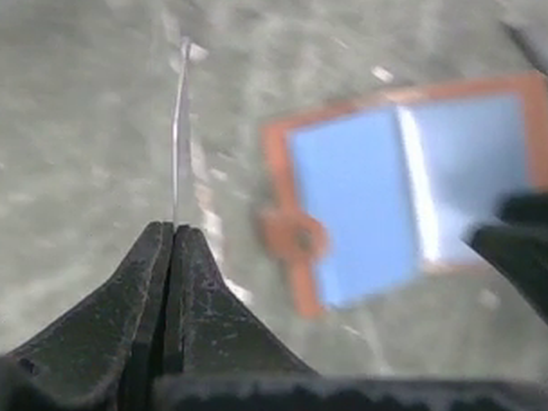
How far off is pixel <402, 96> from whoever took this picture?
15.6 inches.
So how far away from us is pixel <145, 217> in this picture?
13.0 inches.
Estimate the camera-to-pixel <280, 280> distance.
14.7 inches.
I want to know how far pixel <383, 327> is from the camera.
16.2 inches.
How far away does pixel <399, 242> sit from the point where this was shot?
15.5 inches.
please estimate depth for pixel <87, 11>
11.9 inches.
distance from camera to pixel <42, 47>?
11.7 inches.
